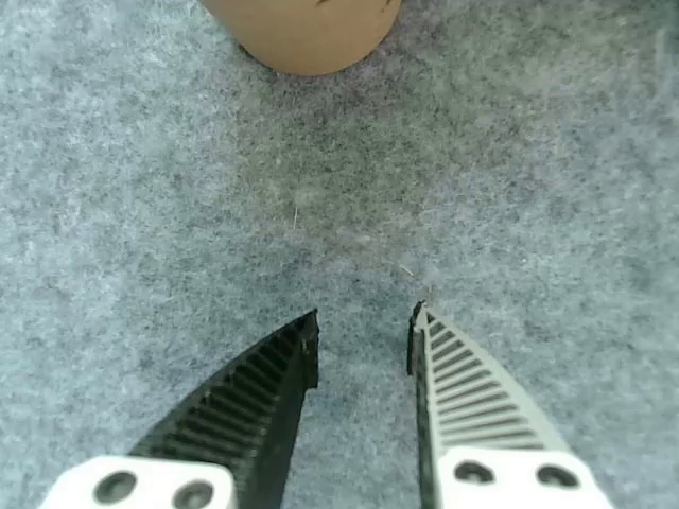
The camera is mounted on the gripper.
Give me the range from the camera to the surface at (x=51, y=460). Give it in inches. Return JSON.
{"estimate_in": 5.5}
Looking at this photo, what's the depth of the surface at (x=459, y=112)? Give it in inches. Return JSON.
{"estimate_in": 5.2}
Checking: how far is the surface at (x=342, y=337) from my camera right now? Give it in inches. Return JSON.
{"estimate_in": 5.2}
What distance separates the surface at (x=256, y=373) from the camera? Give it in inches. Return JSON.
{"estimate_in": 4.2}
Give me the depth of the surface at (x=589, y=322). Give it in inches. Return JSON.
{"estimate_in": 4.9}
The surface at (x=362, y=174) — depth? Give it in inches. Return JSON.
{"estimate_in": 5.3}
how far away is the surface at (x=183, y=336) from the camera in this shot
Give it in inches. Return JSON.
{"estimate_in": 5.4}
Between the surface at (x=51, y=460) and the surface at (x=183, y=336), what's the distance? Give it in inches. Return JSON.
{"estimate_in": 2.1}
